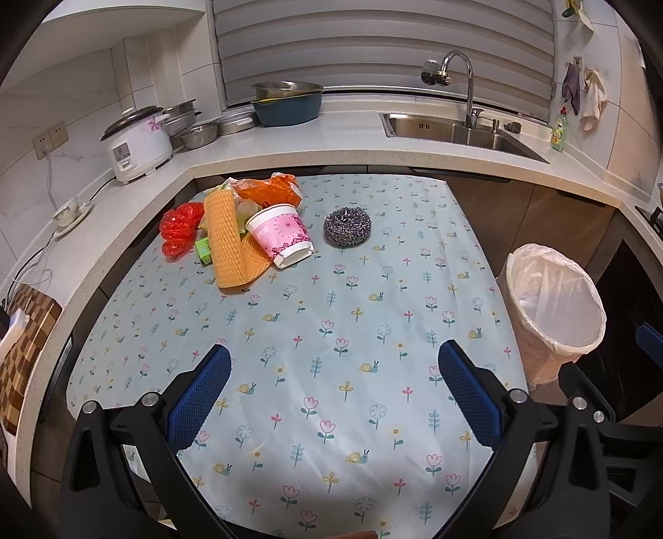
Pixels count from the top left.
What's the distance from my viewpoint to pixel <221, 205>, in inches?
12.7
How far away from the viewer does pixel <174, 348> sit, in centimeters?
28.3
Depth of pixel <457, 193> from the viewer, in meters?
0.611
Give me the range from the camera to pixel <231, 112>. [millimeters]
995
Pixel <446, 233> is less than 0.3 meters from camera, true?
no
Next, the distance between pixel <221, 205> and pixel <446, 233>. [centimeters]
36.1
